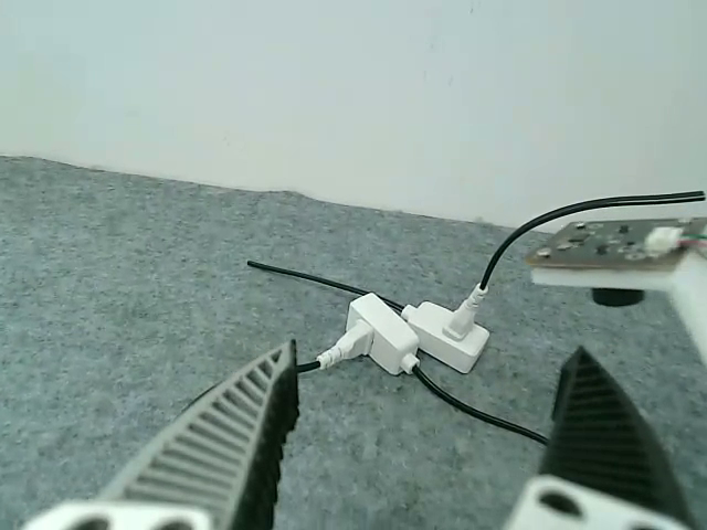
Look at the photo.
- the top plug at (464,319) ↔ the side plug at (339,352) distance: 3.1 in
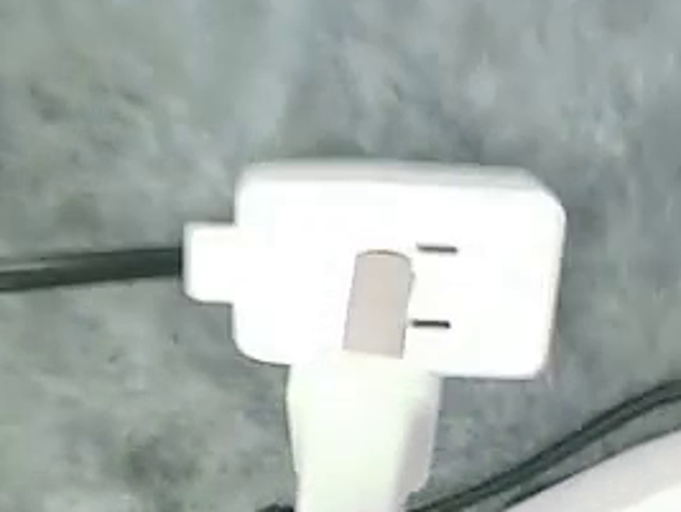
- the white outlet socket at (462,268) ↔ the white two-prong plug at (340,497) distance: 2.7 in
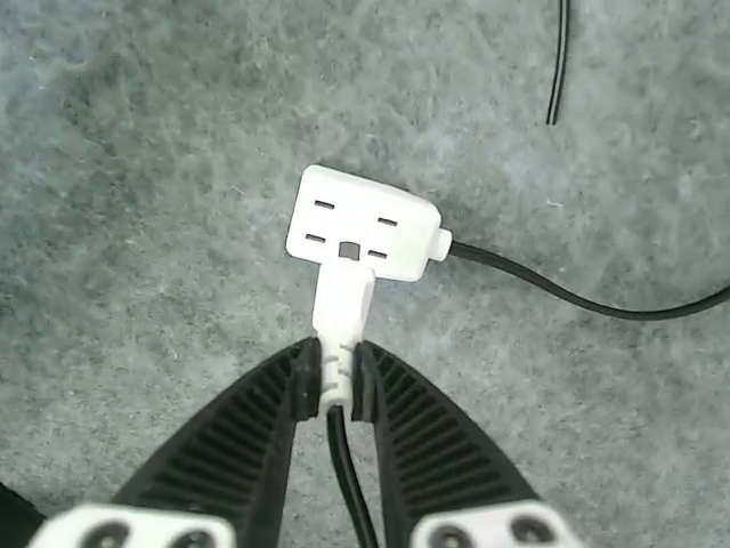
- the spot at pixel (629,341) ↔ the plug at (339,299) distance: 5.4 in
